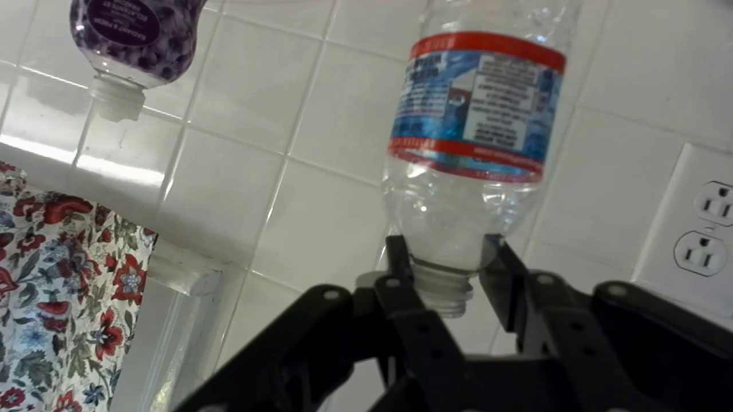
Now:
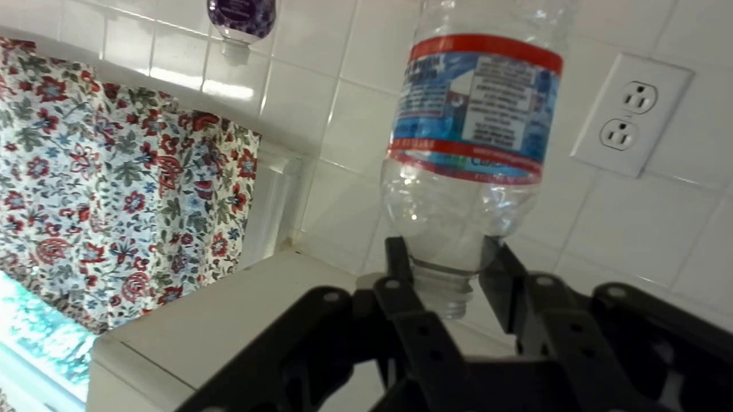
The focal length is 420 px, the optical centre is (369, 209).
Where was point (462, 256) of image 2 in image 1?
moved
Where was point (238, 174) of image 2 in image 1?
[113, 294]
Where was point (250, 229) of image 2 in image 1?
[125, 387]
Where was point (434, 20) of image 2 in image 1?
moved
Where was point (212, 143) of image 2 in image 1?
[76, 244]
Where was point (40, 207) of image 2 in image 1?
out of view
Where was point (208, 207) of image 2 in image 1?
[58, 344]
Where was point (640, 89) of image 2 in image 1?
[722, 192]
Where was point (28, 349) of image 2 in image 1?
out of view
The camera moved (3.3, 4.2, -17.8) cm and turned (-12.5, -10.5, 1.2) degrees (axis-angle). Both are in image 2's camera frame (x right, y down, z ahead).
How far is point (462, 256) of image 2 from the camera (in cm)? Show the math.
Match in image 1: it moved, so can't triangulate
Depth by eye ≈ 14.9 cm
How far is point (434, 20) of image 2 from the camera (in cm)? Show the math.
Match in image 1: it moved, so can't triangulate
Depth by eye ≈ 14.4 cm
